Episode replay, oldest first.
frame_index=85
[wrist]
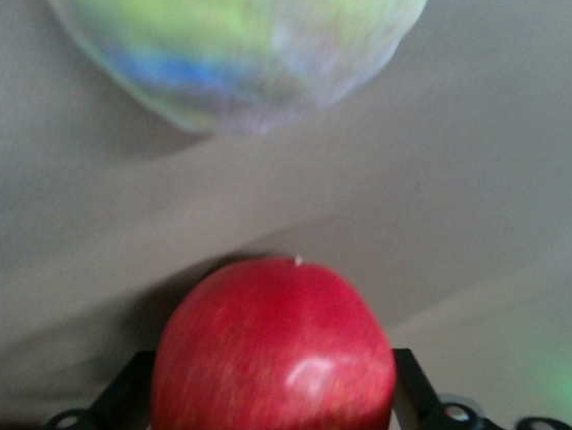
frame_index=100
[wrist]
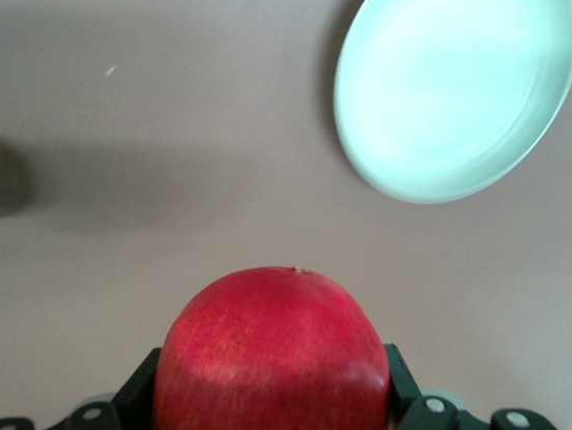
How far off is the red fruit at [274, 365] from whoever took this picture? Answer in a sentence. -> Looking through the camera, the red fruit at [274, 365] is about 10.5 cm away.
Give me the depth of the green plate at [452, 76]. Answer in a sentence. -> The distance from the camera to the green plate at [452, 76] is 34.6 cm.
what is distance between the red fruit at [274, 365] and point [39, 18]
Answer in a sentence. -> Point [39, 18] lies at a distance from the red fruit at [274, 365] of about 29.9 cm.
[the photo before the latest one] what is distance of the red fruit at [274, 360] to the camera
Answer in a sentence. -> The estimated depth of the red fruit at [274, 360] from the camera is 10.3 cm.
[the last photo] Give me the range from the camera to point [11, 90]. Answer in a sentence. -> The depth of point [11, 90] is 29.7 cm.
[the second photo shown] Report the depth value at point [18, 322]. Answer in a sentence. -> The z-distance from the camera to point [18, 322] is 38.9 cm.
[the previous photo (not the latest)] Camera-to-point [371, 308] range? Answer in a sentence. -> The depth at point [371, 308] is 17.1 cm.
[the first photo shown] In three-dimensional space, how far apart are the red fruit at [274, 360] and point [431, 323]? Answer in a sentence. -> The distance of the red fruit at [274, 360] from point [431, 323] is about 11.1 cm.
